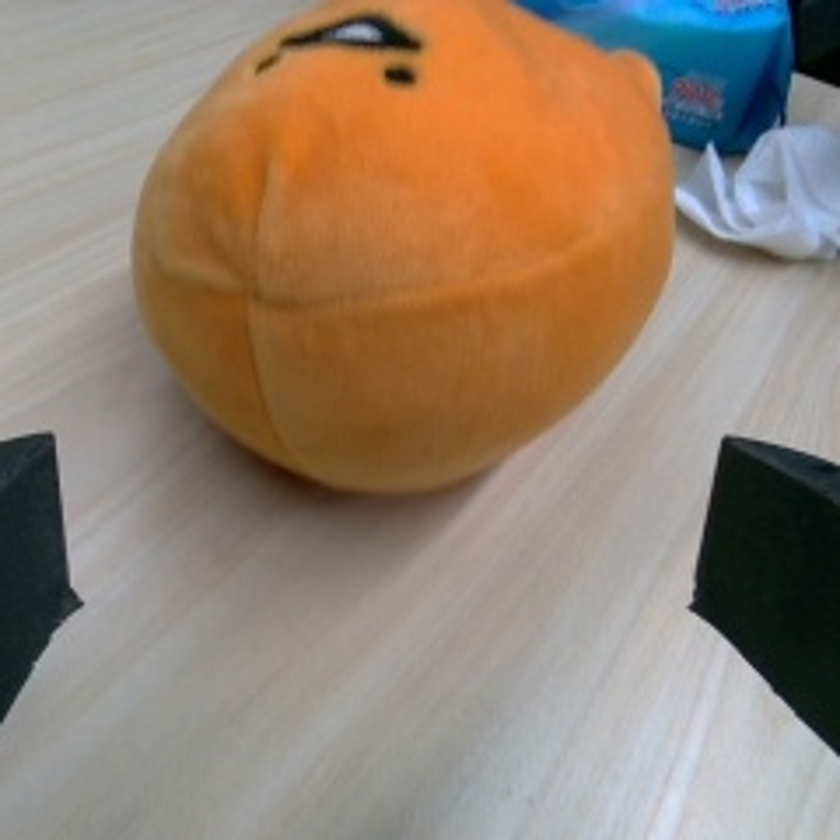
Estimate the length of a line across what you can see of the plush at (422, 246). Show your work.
Actual size: about 11.3 cm
Edges: (134, 246), (673, 246)
Apparent size = 673 - 134 = 539 px
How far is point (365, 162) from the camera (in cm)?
12.7
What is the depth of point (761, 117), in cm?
35.7
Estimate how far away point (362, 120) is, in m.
0.128
